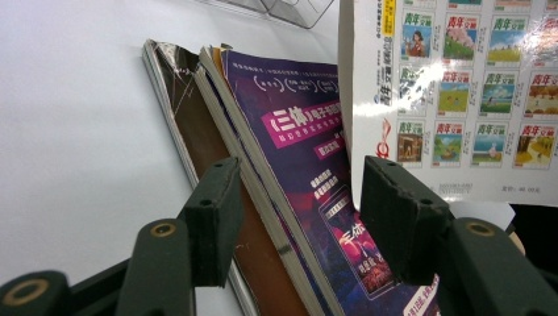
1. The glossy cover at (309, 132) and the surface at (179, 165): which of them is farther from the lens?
The glossy cover at (309, 132).
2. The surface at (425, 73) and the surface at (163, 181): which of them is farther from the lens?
The surface at (425, 73).
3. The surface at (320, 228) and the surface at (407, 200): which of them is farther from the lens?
The surface at (320, 228).
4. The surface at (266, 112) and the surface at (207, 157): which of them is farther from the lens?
The surface at (266, 112).
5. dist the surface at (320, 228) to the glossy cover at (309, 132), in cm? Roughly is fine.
8 cm.
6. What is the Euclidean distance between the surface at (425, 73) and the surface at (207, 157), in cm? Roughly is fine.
17 cm.
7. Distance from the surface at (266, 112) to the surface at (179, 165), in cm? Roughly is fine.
7 cm.
